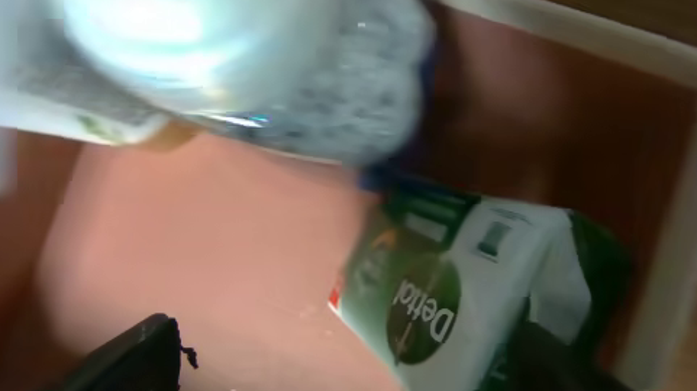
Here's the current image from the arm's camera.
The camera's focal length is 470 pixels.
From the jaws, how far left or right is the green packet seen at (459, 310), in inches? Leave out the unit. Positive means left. -1.0
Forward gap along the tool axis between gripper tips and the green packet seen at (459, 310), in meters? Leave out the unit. 0.010
